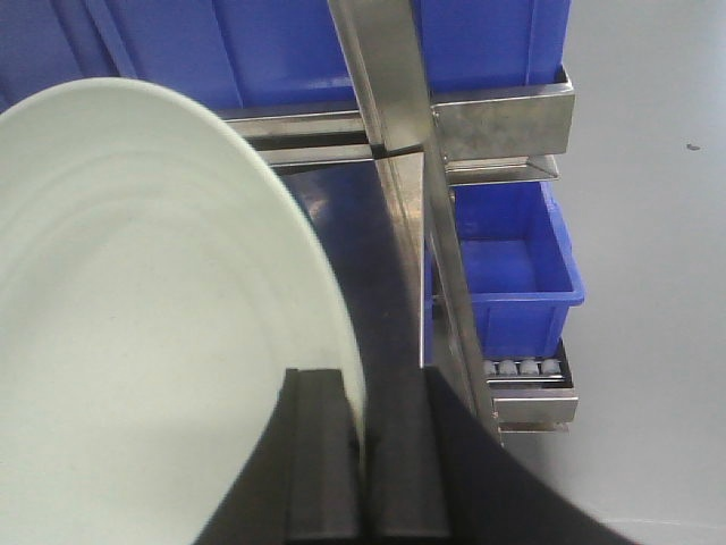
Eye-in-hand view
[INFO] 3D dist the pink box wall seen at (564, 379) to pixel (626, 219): not found
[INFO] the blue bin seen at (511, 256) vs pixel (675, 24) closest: the blue bin seen at (511, 256)
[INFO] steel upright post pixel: (391, 102)
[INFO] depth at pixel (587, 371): 1.20 metres
